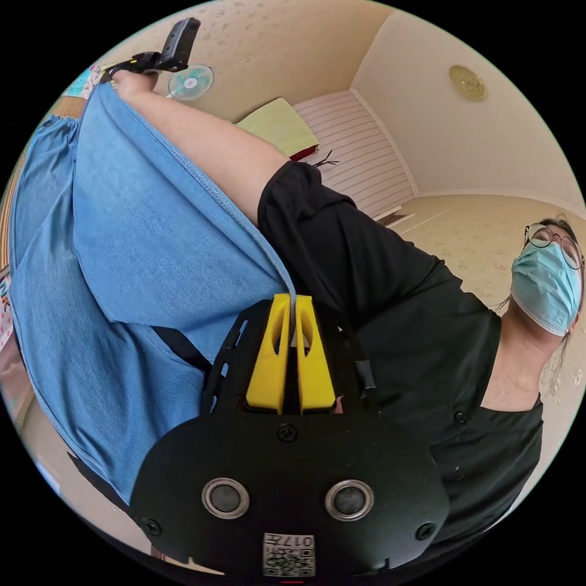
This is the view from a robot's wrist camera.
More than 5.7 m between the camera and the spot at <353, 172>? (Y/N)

N

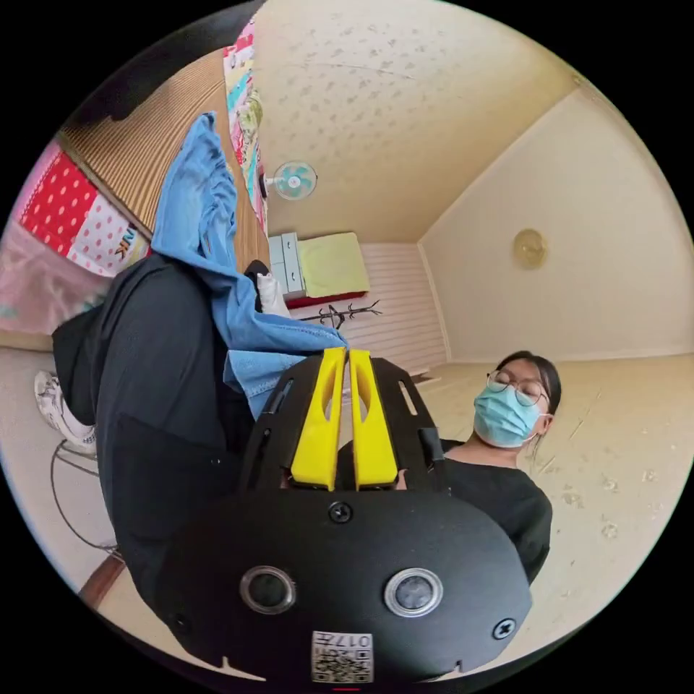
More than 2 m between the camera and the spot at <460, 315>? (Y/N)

Y

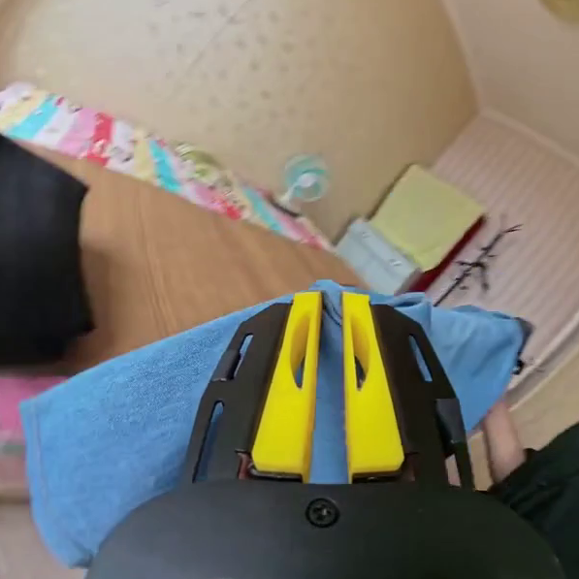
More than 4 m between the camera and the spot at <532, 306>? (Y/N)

N

